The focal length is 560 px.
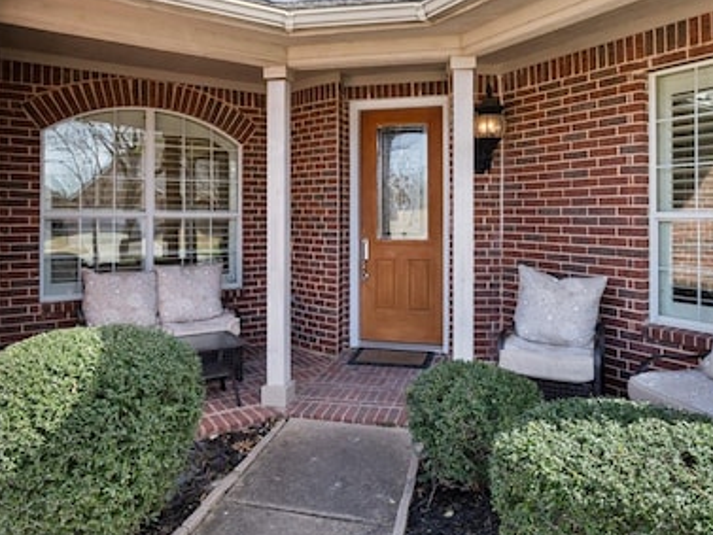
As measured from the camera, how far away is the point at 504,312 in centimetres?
507

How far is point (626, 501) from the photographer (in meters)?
1.75

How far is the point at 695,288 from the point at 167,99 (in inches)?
183

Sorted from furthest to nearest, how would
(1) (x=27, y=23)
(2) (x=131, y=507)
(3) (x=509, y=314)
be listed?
1. (3) (x=509, y=314)
2. (1) (x=27, y=23)
3. (2) (x=131, y=507)

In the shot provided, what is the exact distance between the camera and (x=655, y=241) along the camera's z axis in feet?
12.9

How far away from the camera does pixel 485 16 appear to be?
140 inches

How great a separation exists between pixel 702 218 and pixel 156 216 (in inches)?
178

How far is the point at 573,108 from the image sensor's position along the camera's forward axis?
14.2ft

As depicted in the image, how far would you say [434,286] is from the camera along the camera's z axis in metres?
5.41

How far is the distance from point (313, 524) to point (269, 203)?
7.37ft

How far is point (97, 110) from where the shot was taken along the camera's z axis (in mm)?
4972

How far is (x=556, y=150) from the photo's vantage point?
4518mm

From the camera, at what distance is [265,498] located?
307 cm

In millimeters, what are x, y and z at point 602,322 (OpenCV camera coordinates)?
(1848, 400, 4201)

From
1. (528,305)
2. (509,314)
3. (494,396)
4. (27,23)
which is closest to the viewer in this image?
(494,396)

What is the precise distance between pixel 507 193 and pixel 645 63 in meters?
1.57

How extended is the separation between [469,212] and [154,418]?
2.43 meters

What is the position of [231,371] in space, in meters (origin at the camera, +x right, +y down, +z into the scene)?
(-0.98, 0.81, 4.56)

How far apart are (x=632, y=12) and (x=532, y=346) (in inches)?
92.0

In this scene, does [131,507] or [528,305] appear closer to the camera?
[131,507]

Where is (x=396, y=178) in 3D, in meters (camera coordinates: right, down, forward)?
(0.40, -0.89, 5.52)

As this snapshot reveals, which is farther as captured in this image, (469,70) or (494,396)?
(469,70)
